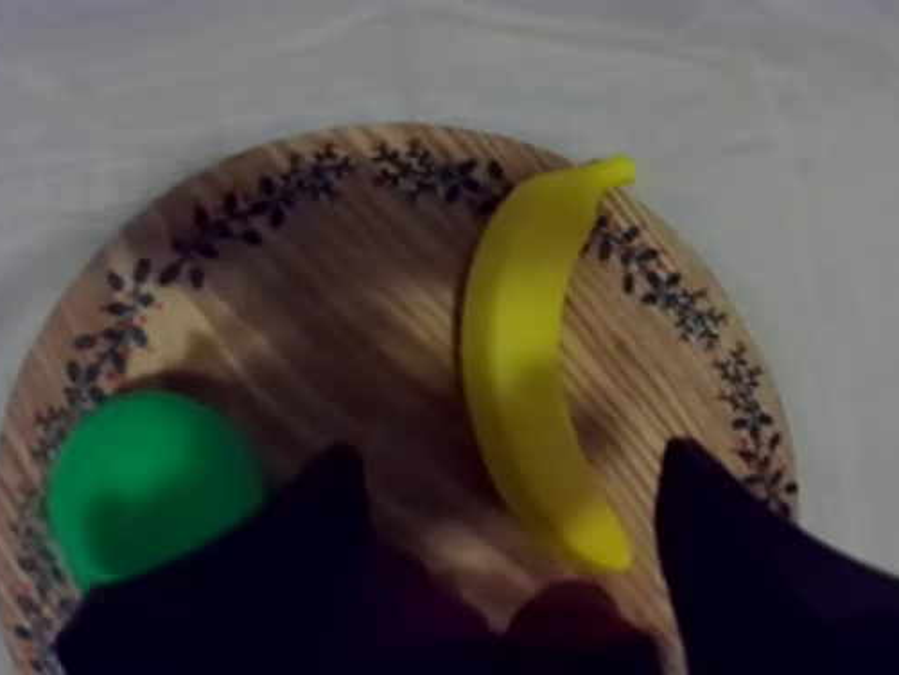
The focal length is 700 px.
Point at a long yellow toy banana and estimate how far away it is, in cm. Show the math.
Position in the image: (539, 228)
Opposite edges: (545, 537), (548, 172)
Span in pixels = √((548 − 545)² + (537 − 172)²) = 365 px
Real span ≈ 11.7 cm
Depth = focal length × real span / span in pixels = 700 × 11.7 / 365 = 22.4 cm
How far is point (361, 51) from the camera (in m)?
0.233
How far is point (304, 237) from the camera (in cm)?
22.1
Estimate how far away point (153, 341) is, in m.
0.201
